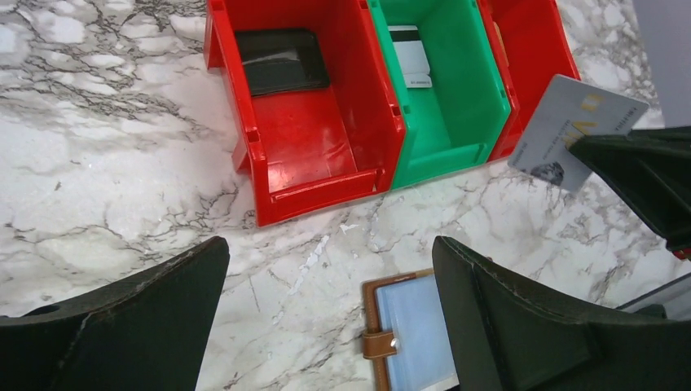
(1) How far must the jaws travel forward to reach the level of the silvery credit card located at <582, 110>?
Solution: Approximately 0.102 metres.
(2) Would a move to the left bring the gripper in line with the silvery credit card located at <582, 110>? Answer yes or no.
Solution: No.
